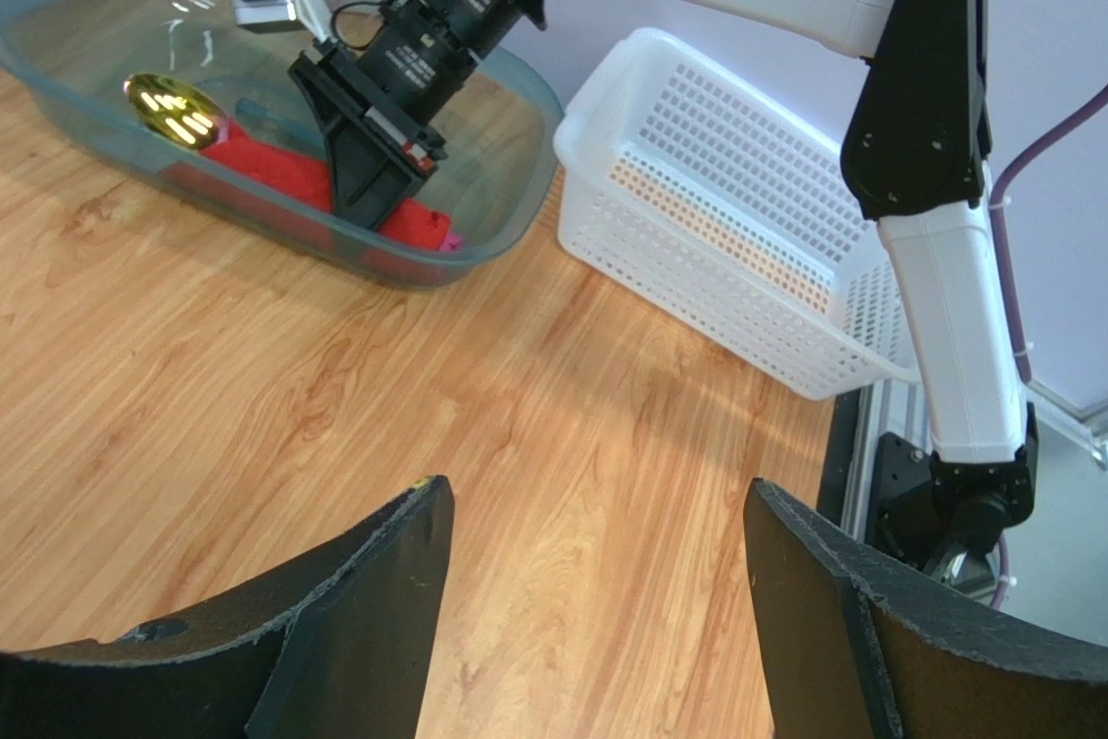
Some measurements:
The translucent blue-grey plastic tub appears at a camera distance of 514 mm.
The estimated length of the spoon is 74 mm.
